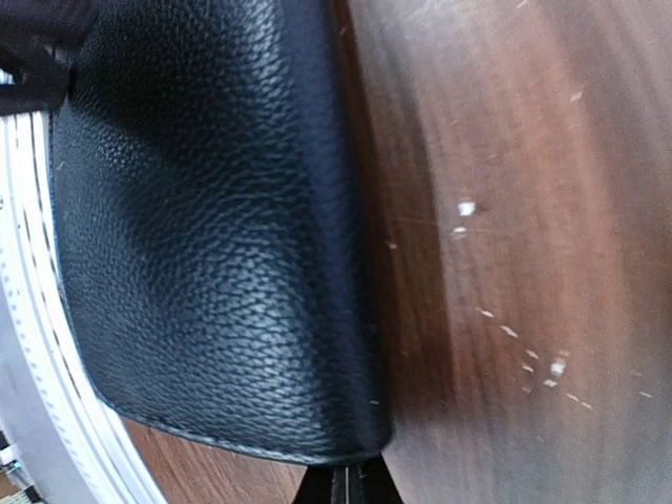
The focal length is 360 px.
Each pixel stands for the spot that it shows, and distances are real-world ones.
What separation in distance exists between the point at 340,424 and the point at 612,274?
0.252ft

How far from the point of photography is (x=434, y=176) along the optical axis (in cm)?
8.3

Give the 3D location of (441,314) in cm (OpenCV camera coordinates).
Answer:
(2.6, 1.7, 8.8)

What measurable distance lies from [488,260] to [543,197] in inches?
0.81

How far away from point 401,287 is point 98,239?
0.093 metres

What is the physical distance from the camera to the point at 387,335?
0.308ft

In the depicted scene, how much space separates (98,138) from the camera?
0.089m

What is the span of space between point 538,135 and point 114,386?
15.4 cm

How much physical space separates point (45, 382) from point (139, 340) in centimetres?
19.7

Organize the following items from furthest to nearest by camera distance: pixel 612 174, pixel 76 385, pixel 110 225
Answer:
pixel 76 385 > pixel 110 225 > pixel 612 174

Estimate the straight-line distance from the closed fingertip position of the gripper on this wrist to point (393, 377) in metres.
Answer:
0.023

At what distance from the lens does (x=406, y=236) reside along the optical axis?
8.8 centimetres

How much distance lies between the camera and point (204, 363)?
0.288ft

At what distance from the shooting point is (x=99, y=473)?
189 mm

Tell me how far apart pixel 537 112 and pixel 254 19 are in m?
0.071

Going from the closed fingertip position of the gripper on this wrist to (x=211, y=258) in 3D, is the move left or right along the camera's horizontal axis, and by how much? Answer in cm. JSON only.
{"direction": "left", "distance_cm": 3.3}

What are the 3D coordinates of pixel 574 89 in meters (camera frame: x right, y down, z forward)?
(0.056, -0.038, 0.067)

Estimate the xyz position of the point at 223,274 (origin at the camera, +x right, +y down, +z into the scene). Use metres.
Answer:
(-0.028, 0.006, 0.082)

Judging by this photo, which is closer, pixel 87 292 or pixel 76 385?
pixel 87 292

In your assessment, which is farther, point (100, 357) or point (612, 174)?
point (100, 357)

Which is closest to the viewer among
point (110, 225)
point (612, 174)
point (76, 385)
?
point (612, 174)

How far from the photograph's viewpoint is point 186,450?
13.7 centimetres

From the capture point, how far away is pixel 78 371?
0.163 metres

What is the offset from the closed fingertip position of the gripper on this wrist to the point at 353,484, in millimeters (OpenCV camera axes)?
(1, -3, -25)

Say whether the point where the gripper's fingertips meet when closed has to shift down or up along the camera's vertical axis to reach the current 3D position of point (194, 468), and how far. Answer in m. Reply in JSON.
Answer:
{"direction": "down", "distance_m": 0.051}

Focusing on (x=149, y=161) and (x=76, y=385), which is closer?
(x=149, y=161)

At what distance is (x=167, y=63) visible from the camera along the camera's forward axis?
0.079 meters
